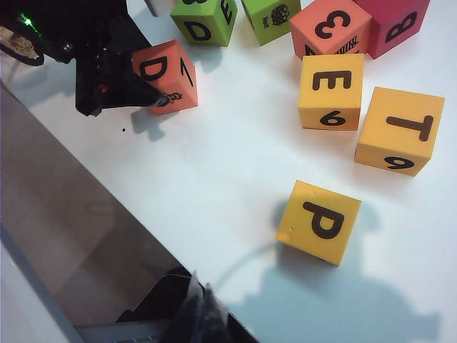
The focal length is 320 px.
Compute the distance from the fingertips to the green block near (205, 23). [cm] Format: JSON -> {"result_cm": 31.3}
how much to move the arm left or right and up or down so it lines up with the pink cube near (397, 18)
[cm] Format: JSON Count right and down as positive. -> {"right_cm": 14.5, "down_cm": -4.7}
What is the remaining forward travel for the fingers to reach the pink cube near (397, 18) in cm? Format: JSON -> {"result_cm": 24.7}
Is the P-topped block near (319, 216) less than 13 centimeters from the gripper's fingertips? Format: JSON -> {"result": false}
